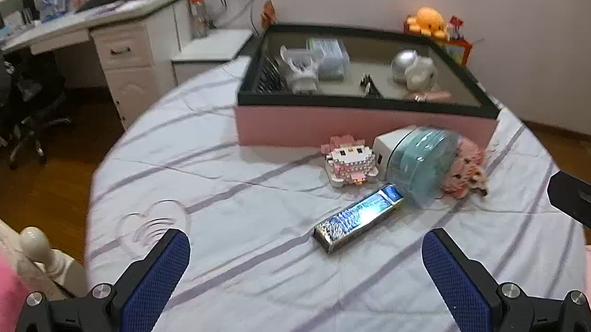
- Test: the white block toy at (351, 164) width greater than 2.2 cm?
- yep
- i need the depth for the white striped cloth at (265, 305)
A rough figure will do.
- roughly 16 cm
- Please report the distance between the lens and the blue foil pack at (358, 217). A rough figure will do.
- roughly 20 cm
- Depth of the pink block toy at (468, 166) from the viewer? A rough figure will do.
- roughly 22 cm
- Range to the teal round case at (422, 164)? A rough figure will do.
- roughly 21 cm
